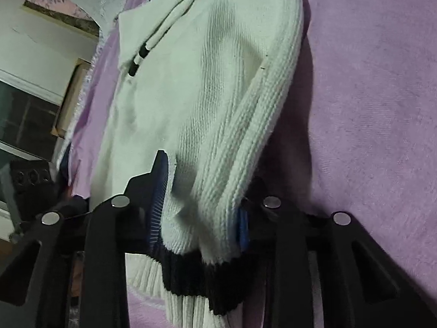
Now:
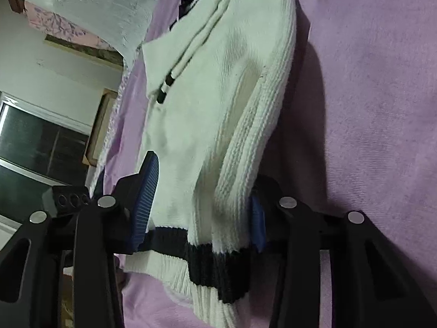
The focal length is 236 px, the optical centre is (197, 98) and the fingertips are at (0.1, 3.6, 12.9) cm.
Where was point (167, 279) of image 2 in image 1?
[128, 276]
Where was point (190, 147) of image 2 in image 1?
[162, 126]
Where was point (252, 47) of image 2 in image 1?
[242, 20]
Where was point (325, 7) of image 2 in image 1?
out of view
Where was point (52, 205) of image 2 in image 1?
[8, 182]
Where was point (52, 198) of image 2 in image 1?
[10, 175]
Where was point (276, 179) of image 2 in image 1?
[261, 175]
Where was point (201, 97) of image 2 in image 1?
[177, 71]
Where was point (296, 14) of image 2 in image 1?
out of view
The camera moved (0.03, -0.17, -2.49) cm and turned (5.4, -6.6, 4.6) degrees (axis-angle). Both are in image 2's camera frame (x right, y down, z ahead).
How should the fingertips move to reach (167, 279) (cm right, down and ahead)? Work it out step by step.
Same point in image 1: (128, 276)
Lens distortion: significant, but it mostly cancels in the depth
With the camera's turn undone = (128, 276) rotated by (-5.4, 6.6, -4.6) degrees = (168, 313)
Parallax in y = 313 - 279 = 34 px
Pixels from centre = 313 - 98 = 215 px
Depth = (focal length · move down - pixels from centre · move ahead) / parallax = (236 · (-0.17) - 215 · (-2.49)) / 34 = (-40.12 - (-535.35)) / 34 = 495.23 / 34 = 14.6 cm
Right of the camera ≈ -2.4 cm
Down from the camera ≈ 14.5 cm
From the fingertips = (right, down, depth) - fingertips = (-2.4, 14.5, 14.6) - (0.1, 3.6, 12.9) = (-2.5, 10.9, 1.7) cm
Would closing now pinch that exact spot? no
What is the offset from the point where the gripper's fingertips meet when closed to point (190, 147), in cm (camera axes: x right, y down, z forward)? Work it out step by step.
Same point in image 1: (162, 126)
Lens distortion: small
With the camera's turn undone = (162, 126) rotated by (-5.4, 6.6, -4.6) degrees = (192, 150)
Parallax in y = 150 - 147 = 3 px, too small to triangulate
Depth ≈ 20.2 cm
Right of the camera = (x - centre x) · depth / focal length = (190 - 197) · 20.2 / 236 = -0.6 cm
Down from the camera = (y - centre y) · depth / focal length = (147 - 98) · 20.2 / 236 = 4.2 cm
From the fingertips = (right, down, depth) - fingertips = (-0.6, 4.2, 20.2) - (0.1, 3.6, 12.9) = (-0.7, 0.6, 7.3) cm
Would closing now pinch that exact spot? no
